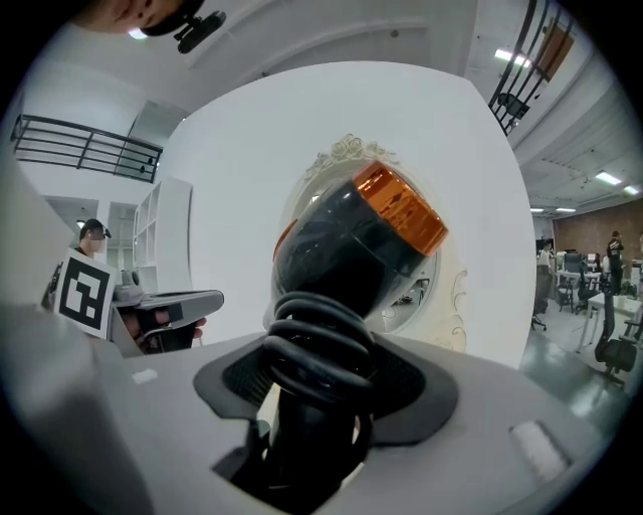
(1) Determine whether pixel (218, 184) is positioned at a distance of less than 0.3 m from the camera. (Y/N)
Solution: N
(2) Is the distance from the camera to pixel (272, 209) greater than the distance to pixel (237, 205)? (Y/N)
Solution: N
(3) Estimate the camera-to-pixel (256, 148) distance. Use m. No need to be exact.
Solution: 0.59
